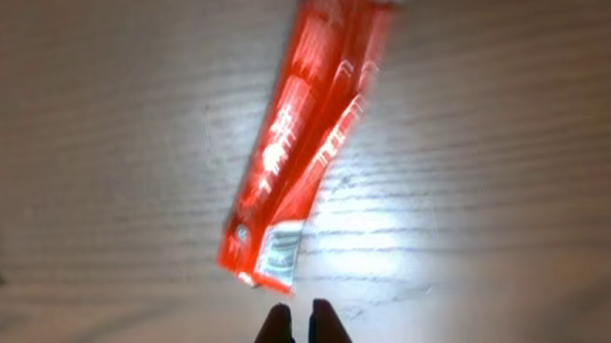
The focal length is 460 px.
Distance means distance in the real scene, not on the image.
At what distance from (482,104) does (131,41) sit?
114mm

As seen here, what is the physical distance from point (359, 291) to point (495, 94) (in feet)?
0.31

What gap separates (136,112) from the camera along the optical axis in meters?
0.16

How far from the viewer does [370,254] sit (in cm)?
18.0

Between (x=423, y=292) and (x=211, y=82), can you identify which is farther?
(x=423, y=292)

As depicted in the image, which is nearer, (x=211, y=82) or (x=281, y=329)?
(x=281, y=329)

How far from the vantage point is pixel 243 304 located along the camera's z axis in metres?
0.20

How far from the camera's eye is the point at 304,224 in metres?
0.17

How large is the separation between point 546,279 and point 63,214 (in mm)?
193

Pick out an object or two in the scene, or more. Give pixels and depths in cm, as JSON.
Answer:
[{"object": "red packet", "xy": [299, 146], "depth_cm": 14.6}]

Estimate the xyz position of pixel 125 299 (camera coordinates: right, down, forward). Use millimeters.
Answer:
(-81, 57, 203)

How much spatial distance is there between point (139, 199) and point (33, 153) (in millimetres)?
42

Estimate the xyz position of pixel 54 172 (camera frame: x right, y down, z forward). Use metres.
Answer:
(-0.096, 0.000, 0.172)

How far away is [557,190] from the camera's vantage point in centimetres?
16.1

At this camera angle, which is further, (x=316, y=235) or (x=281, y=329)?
(x=316, y=235)

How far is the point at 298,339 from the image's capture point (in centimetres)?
20.6

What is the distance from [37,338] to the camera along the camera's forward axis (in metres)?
0.22

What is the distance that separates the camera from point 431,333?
7.80 inches
